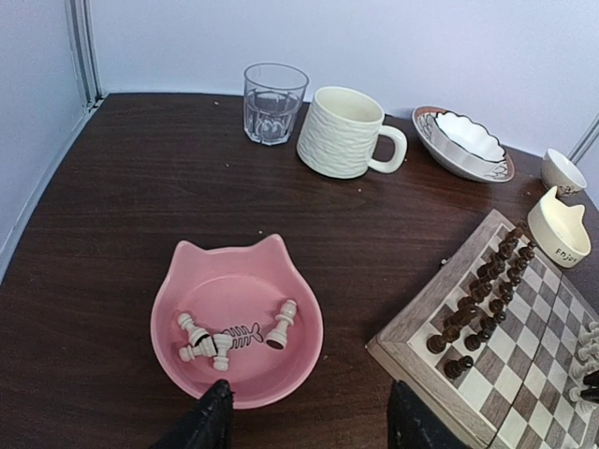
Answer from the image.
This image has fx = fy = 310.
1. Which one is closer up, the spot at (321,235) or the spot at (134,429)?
the spot at (134,429)
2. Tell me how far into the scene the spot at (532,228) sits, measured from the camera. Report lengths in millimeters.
426 mm
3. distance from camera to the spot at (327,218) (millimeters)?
351 mm
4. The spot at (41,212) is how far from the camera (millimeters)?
272 mm
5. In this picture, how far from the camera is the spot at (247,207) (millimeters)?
338 mm
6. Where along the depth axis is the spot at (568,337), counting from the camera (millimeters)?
278 mm
